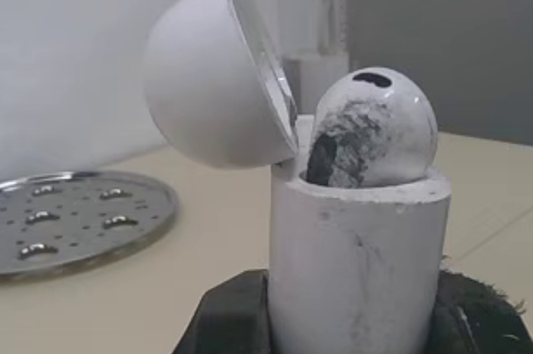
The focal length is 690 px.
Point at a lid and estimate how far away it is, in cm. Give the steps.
Location: (217, 92)
Edges: (182, 0), (245, 167)
Size in the image = sqrt((245 - 182)**2 + (167 - 0)**2) = 178 px
Physical size ~ 2.0 cm
Depth = focal length * physical size / size in the image = 690 * 2.0 / 178 = 7.8 cm
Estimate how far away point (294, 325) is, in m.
0.081
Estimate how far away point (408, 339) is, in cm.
8.1
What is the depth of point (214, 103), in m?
0.074
